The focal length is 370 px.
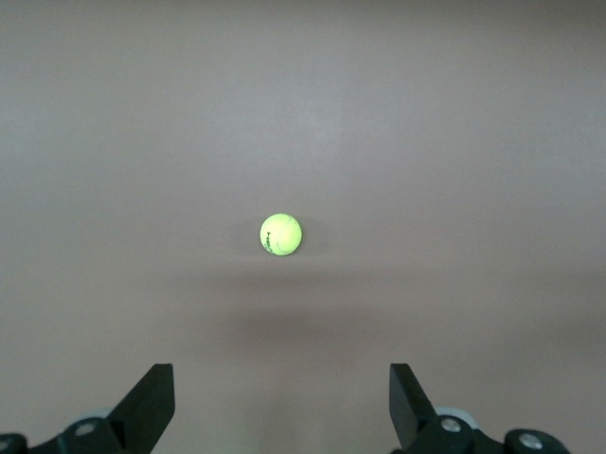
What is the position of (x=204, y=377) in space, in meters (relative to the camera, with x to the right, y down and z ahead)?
(-0.180, 0.262, 0.651)

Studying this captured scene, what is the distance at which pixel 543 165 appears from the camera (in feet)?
1.996

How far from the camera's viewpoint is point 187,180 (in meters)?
0.608

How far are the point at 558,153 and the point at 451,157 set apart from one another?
18.0 centimetres

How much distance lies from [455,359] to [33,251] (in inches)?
29.85

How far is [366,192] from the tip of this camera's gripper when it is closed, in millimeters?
479

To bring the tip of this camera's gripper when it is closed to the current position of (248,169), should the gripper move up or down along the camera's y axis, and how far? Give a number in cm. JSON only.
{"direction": "up", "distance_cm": 16.4}

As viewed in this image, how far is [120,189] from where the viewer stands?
610 millimetres

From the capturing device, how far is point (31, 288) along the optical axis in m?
0.630

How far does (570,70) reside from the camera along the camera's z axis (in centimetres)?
59.0

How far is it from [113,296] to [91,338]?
0.088 meters

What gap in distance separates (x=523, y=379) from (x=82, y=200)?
830mm

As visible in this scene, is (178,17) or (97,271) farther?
(97,271)

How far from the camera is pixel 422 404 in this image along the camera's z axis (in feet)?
0.381

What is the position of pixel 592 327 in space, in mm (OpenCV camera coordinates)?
(506, 171, 643)

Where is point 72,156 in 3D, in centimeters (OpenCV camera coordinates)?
(-38.7, -12.4, 60.3)

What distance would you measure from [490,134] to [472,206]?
121 mm

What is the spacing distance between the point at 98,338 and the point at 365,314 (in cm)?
47.1

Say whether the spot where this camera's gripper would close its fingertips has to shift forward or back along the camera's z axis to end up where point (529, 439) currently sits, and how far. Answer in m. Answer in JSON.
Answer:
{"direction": "back", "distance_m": 0.069}

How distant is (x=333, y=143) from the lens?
60.3 centimetres

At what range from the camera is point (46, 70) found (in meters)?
0.586

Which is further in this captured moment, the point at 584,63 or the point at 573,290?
the point at 573,290

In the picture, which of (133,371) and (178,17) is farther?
(133,371)

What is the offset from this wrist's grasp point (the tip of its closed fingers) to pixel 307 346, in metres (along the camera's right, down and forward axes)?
(0.013, 0.141, 0.480)

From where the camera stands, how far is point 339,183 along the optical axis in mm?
611
